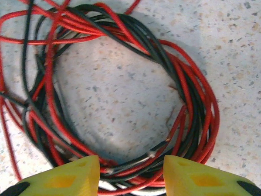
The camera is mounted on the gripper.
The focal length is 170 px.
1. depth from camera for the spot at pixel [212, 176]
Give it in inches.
About 2.7 in.
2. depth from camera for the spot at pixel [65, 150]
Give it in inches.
About 5.6 in.
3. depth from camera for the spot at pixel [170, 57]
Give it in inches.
About 4.7 in.
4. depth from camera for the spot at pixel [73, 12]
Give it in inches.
About 4.6 in.
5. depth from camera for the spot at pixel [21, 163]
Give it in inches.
About 6.1 in.
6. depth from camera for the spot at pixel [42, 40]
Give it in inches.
About 4.8 in.
